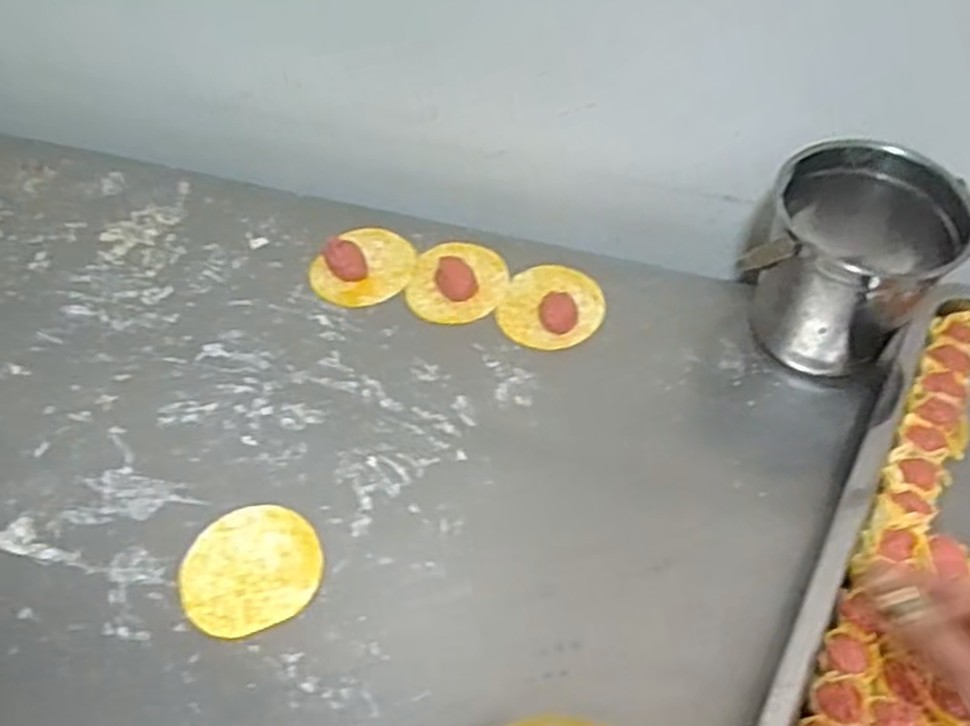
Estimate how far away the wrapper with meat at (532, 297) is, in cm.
69.3
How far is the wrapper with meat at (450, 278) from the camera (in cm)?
70.6
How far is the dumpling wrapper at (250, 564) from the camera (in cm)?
55.8
